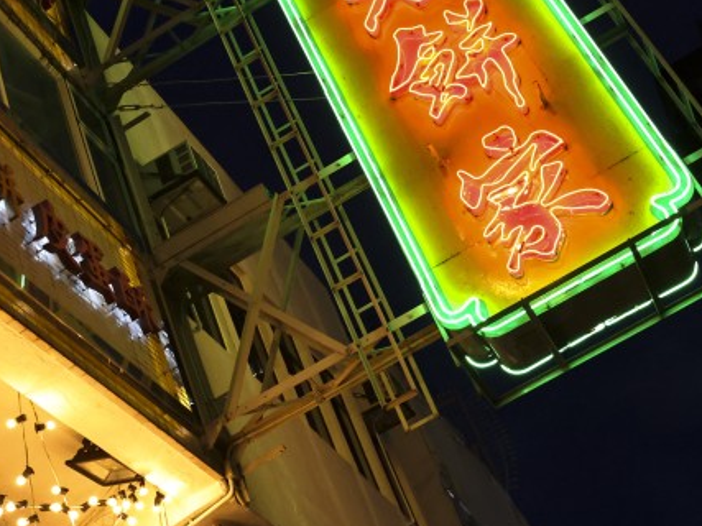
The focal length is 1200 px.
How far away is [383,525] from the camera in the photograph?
533 inches

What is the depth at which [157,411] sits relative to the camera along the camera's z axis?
820 cm

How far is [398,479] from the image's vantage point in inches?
667

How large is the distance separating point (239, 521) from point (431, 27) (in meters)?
4.23

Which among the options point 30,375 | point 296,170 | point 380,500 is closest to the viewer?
point 30,375

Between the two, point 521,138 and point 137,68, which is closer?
point 521,138

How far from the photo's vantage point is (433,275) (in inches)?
348

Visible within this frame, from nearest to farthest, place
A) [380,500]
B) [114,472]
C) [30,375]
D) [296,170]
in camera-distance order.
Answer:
[30,375], [114,472], [296,170], [380,500]

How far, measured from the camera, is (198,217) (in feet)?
35.1

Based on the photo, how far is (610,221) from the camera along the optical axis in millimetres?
8573

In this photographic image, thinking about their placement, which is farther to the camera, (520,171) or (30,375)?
(520,171)

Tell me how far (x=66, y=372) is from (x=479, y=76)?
4.13m

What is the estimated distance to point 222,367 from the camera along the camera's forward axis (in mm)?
10852

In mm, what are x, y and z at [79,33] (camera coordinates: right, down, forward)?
(-2914, -2466, 12559)

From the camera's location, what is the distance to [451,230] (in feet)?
29.5

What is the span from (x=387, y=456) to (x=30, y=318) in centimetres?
1070

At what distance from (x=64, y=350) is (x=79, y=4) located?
6845 millimetres

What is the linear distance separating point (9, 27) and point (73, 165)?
1.56m

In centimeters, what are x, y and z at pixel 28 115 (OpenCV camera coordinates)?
(-279, -127, 1013)

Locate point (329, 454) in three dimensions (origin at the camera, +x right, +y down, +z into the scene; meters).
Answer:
(-0.23, 1.96, 12.50)

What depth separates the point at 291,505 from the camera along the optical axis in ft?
32.9

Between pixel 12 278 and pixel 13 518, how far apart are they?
213 centimetres

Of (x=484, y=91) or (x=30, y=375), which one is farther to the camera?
(x=484, y=91)
